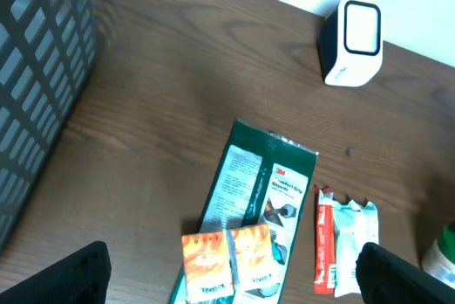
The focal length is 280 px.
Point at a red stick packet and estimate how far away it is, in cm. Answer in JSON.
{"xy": [325, 272], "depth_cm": 39.5}
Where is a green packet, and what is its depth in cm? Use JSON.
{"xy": [257, 195], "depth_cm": 40.2}
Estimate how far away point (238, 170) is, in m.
0.408
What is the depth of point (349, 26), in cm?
45.1
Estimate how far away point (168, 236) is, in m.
0.365
